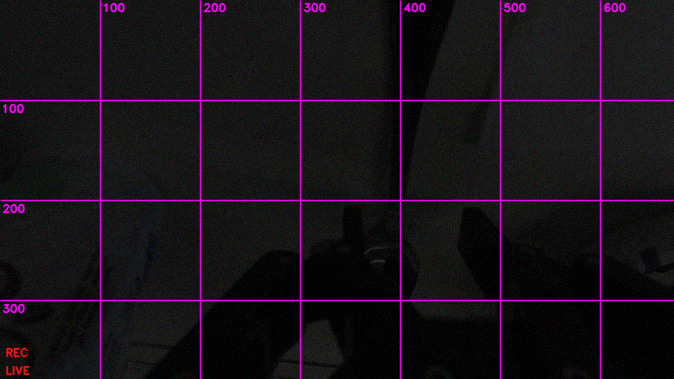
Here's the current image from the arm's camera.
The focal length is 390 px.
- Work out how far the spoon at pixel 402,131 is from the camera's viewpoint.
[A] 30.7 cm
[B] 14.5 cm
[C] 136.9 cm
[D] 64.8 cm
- [B] 14.5 cm
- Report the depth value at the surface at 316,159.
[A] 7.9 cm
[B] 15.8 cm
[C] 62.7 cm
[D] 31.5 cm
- [B] 15.8 cm
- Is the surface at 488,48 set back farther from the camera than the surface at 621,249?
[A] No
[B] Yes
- [A] No
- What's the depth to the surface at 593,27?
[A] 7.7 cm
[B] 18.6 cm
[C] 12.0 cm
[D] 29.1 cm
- [C] 12.0 cm
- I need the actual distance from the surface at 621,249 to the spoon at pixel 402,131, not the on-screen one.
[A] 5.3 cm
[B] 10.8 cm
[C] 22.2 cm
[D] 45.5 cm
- [B] 10.8 cm
